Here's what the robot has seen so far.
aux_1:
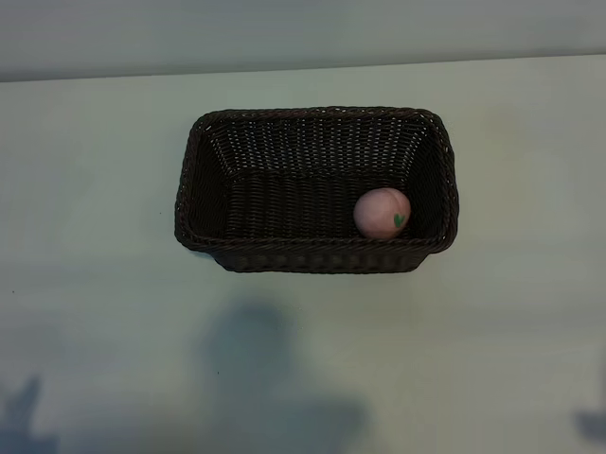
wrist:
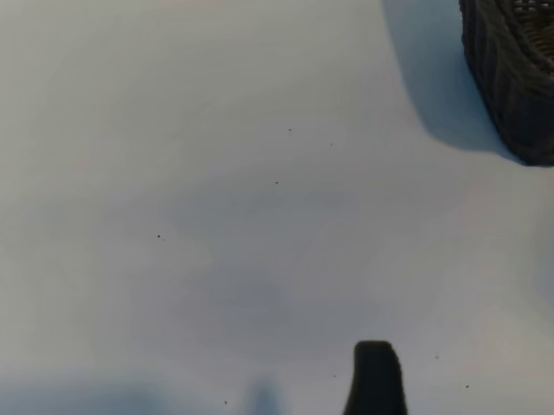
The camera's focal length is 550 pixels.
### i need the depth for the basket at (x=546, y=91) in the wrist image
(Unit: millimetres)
The camera is 281 mm from the basket at (x=546, y=91) in the wrist image.

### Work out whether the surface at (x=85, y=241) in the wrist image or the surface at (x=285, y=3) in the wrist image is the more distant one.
the surface at (x=285, y=3) in the wrist image

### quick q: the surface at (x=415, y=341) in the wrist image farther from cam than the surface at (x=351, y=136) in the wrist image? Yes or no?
no

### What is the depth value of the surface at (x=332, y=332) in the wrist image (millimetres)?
About 296 mm from the camera.

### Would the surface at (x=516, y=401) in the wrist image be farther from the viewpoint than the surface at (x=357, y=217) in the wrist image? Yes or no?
no

